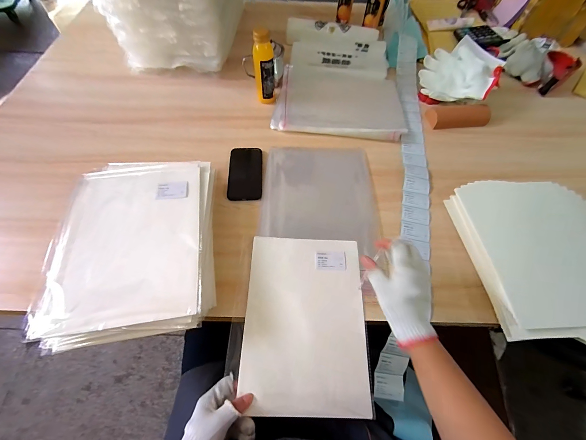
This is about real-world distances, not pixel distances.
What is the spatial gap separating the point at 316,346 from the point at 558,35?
4.865 feet

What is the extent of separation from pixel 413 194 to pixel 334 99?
37.5 centimetres

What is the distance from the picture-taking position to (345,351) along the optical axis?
0.448m

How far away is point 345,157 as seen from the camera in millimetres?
681

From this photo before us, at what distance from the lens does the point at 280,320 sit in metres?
0.470

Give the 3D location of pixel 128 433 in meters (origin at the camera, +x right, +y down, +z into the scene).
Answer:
(-0.669, 0.869, 1.060)

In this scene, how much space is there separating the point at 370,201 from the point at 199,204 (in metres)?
0.376

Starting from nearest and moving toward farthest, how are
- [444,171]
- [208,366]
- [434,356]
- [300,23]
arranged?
1. [434,356]
2. [208,366]
3. [444,171]
4. [300,23]

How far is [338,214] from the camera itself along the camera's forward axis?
60.0cm

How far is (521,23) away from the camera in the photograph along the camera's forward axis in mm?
1004

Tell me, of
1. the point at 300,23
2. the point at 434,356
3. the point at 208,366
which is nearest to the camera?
the point at 434,356

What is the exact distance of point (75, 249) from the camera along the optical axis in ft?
1.481

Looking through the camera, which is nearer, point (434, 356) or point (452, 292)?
point (434, 356)

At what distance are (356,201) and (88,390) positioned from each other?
139.6cm

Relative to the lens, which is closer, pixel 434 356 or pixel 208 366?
pixel 434 356

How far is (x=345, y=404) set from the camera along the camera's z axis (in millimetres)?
407

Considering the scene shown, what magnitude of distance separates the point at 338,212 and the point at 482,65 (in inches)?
24.73

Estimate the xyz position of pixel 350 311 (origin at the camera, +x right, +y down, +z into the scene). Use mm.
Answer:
(106, 168, 482)

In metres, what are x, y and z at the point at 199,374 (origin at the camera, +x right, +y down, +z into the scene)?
(-0.186, 0.308, 0.521)

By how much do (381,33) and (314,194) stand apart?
0.829 meters

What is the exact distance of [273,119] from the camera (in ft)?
2.434

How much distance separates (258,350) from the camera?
1.441ft

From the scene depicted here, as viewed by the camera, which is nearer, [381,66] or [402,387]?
[402,387]
